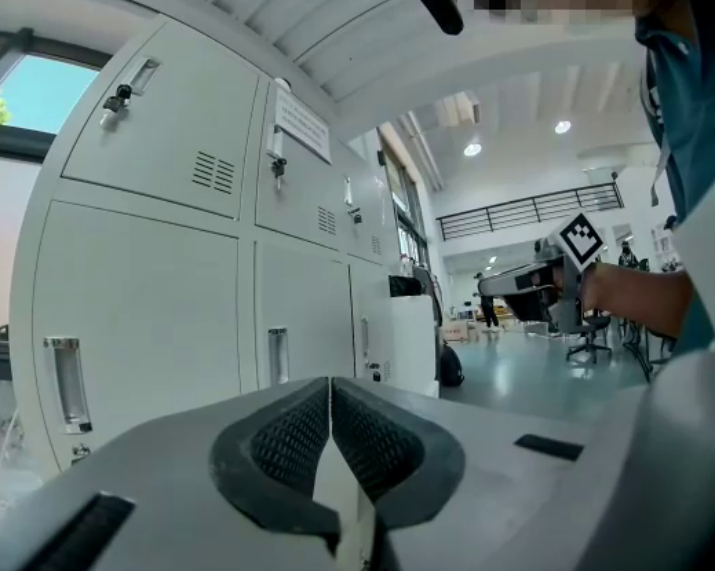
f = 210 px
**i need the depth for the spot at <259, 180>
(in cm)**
Roughly 34.4 centimetres.

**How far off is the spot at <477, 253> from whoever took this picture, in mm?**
Roughly 5966 millimetres.

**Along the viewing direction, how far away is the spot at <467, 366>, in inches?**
Roughly 114.5 inches.

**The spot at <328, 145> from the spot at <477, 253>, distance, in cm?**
Roughly 657.0 centimetres.

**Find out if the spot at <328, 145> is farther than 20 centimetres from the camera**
Yes.

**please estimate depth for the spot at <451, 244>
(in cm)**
Roughly 629.1 centimetres.

